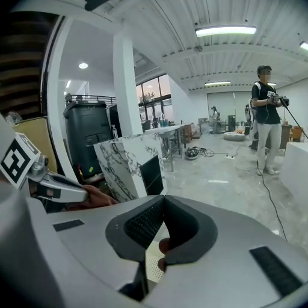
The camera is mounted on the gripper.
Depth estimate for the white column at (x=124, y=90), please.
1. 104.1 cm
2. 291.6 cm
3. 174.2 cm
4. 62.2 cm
1

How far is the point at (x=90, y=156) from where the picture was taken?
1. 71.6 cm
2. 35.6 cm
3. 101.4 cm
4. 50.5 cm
3

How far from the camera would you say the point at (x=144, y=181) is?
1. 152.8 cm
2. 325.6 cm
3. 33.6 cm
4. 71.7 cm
4

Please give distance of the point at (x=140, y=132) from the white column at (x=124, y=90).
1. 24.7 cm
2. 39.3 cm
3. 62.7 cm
3

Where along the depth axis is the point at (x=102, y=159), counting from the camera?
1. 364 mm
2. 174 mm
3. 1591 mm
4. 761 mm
4

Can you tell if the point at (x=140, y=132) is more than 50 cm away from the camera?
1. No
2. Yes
2

